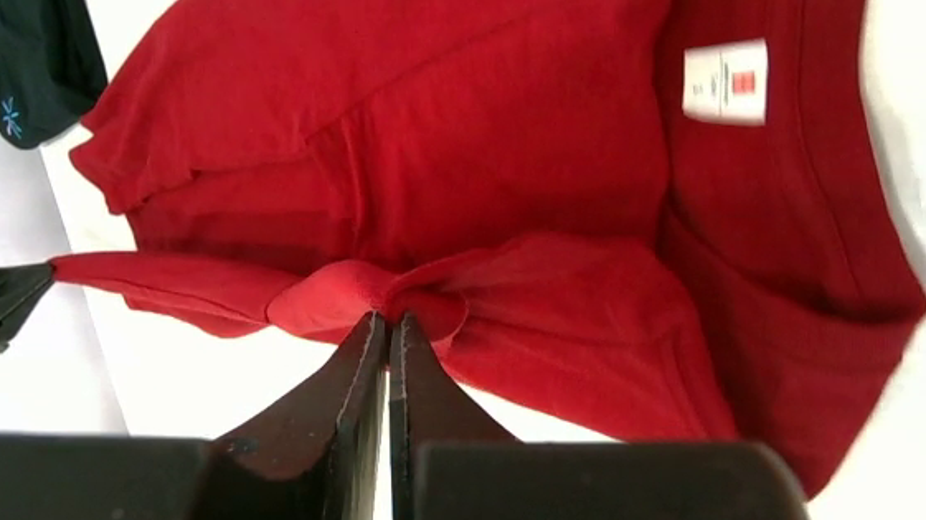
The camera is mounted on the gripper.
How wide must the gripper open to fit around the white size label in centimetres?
2.6 centimeters

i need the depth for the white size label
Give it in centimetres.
21.3 centimeters

